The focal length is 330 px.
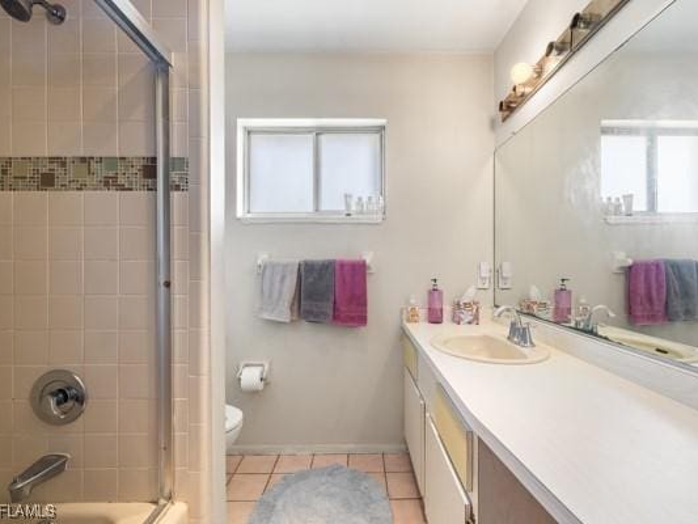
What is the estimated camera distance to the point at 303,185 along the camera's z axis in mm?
2205

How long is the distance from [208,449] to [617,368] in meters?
1.25

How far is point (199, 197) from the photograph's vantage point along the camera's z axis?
0.92 m

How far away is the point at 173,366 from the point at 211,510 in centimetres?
41

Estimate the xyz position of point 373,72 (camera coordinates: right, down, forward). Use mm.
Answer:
(159, -1174, 2048)

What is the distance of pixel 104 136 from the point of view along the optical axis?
928mm

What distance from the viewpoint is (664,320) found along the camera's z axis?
0.89 metres

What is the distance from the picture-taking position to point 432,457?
4.22ft

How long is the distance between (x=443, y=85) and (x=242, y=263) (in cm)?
167

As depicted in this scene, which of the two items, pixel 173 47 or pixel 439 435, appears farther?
pixel 439 435

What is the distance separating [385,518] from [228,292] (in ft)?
4.84

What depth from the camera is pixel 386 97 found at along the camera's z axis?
6.72ft

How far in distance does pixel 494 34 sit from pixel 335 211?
137cm

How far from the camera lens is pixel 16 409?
36.4 inches

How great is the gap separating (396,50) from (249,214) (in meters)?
1.37

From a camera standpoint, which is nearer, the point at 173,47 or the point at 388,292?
the point at 173,47

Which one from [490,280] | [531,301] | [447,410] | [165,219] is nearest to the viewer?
[165,219]

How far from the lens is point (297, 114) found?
208 centimetres

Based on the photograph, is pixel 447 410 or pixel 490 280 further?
pixel 490 280

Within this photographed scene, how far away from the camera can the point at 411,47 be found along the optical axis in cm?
199

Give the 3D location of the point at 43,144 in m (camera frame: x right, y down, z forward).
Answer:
(-0.83, -0.32, 0.94)

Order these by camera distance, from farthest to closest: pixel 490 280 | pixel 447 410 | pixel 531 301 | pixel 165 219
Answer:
pixel 490 280 > pixel 531 301 > pixel 447 410 > pixel 165 219

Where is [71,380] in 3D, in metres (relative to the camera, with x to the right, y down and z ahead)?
(-0.74, 0.32, 0.92)
